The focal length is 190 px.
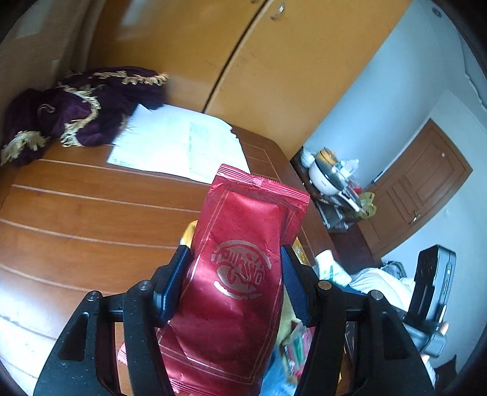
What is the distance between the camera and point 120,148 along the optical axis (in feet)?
0.947

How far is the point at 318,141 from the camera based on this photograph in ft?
4.786

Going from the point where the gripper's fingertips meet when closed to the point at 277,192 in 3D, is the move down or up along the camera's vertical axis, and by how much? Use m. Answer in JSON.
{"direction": "up", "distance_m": 0.041}

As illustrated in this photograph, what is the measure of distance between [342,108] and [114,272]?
1708 mm

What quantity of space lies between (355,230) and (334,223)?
1.028 meters

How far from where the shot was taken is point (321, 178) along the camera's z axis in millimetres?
1075

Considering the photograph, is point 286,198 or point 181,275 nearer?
point 181,275

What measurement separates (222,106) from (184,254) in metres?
0.529

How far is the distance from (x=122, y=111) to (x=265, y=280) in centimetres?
40.3

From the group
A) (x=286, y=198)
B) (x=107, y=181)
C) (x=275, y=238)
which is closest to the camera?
(x=275, y=238)

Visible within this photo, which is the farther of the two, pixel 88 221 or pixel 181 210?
pixel 181 210

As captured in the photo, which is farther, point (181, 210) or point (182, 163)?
point (182, 163)

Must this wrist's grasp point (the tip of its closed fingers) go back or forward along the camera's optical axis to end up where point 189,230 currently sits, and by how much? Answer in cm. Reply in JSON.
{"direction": "forward", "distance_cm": 7.7}

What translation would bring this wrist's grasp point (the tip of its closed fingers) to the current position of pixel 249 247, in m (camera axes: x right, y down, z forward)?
(0.009, -0.006, -0.023)

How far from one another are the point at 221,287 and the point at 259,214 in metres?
0.058

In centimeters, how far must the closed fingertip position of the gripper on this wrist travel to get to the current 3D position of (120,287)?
14.4

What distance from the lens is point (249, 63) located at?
42.0 centimetres

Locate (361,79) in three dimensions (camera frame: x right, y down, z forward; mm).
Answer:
(1025, -972, 1018)

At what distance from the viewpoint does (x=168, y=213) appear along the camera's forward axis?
26.2 cm

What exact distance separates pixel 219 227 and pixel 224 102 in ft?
1.648

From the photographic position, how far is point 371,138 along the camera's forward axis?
5.022 feet

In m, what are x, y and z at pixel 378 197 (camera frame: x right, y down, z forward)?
(2.097, -0.034, 2.139)

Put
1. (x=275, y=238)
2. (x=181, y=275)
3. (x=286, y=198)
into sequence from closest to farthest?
(x=181, y=275) → (x=275, y=238) → (x=286, y=198)

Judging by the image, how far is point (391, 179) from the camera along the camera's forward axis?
196.9cm

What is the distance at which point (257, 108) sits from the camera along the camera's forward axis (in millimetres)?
550

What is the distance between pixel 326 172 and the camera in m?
1.083

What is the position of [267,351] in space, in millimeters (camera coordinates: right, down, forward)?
(18, 81, 75)
